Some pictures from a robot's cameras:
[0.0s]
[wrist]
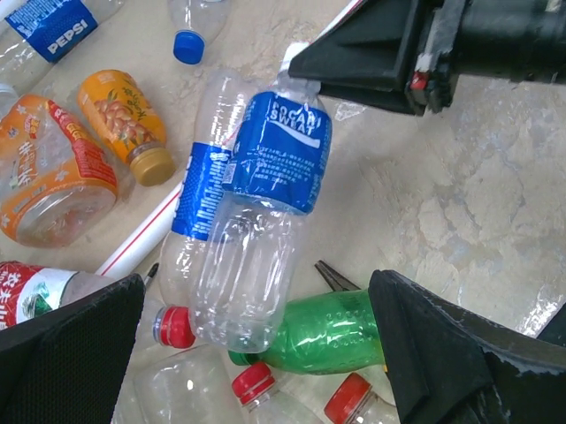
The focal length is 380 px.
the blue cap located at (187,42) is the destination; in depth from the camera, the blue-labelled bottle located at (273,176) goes farther
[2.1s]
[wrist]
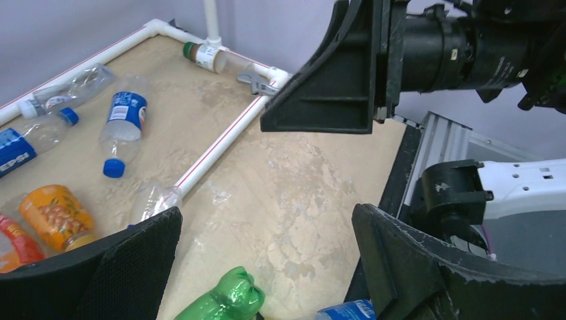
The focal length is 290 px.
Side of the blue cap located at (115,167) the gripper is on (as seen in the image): right
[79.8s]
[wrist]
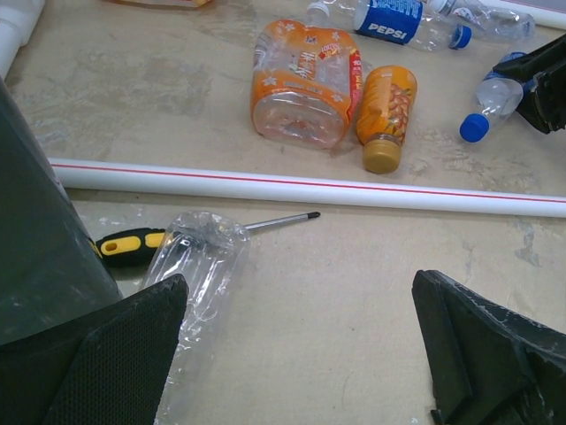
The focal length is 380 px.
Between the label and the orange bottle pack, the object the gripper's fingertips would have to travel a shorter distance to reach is the orange bottle pack.
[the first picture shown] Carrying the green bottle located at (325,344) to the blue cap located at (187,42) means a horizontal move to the left in the frame.
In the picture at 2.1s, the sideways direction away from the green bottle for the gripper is right.
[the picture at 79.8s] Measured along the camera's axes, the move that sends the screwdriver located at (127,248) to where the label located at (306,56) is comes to 5 inches right, 8 inches up and 5 inches forward.
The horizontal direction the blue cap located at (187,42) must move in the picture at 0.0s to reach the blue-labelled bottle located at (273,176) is right.
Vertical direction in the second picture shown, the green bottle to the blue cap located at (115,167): up.
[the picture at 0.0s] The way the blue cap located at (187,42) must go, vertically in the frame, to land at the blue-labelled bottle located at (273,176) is down.
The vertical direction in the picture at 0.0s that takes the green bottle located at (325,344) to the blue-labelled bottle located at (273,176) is up.
